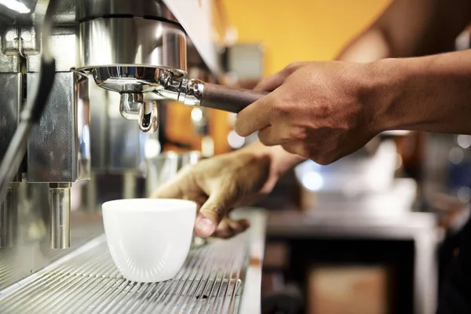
Next: overall length of the chrome pipe at (60, 215). Use millimetres. Answer: approximately 60 mm
Quick check: width of the white ceramic cup at (149, 236), in millimetres? Answer: approximately 79 mm
How wide is the chrome pipe at (60, 215) where the fingers would close on it, in millimetres? Answer: approximately 17 mm
Any idea how far the chrome pipe at (60, 215) is from the white ceramic cup at (149, 236), in millimetres? Answer: approximately 87 mm
